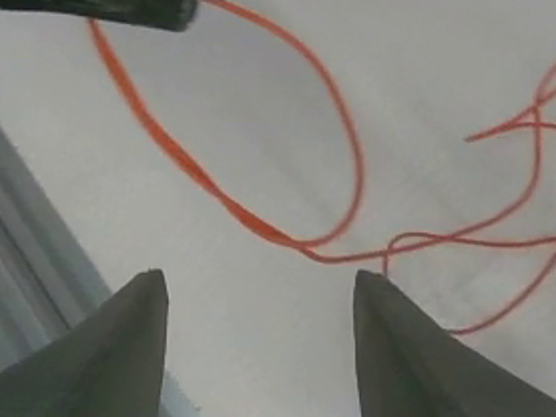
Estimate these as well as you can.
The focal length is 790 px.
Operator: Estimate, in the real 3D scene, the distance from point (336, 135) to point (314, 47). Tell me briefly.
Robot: Roughly 41 mm.
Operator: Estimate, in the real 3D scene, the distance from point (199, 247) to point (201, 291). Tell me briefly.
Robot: Roughly 19 mm.
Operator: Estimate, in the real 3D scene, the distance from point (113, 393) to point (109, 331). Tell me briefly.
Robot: Roughly 12 mm.
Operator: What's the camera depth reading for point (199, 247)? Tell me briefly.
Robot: Looks like 351 mm.
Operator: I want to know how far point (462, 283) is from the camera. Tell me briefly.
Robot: Roughly 314 mm.
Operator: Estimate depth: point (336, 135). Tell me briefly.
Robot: It's about 340 mm away.
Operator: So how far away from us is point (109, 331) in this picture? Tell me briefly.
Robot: It's 116 mm away.
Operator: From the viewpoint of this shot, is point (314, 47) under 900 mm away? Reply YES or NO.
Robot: YES
